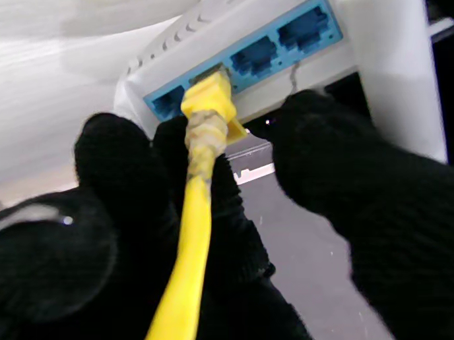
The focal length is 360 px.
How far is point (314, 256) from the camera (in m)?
0.460
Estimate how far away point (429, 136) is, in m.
0.101
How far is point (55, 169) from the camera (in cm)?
37.5
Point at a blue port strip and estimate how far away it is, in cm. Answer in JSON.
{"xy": [301, 32], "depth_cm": 11.4}
